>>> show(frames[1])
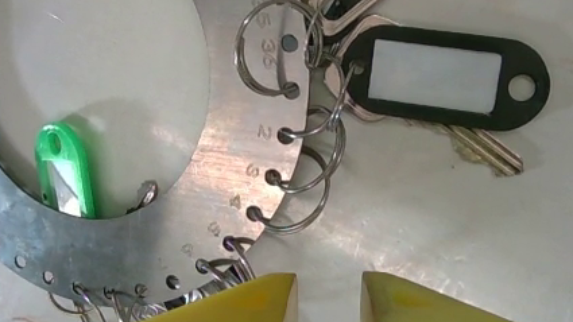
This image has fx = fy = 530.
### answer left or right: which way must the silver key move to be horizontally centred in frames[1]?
left

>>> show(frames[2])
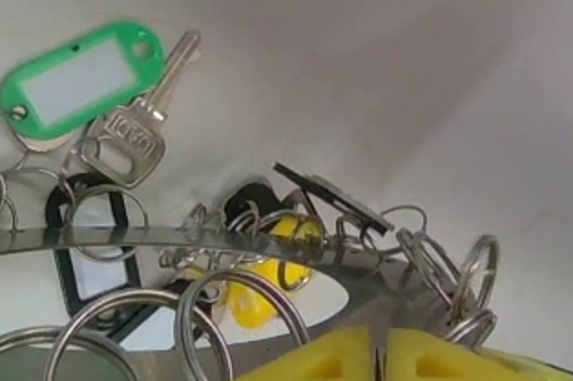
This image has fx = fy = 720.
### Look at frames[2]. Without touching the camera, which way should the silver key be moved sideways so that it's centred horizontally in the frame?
right

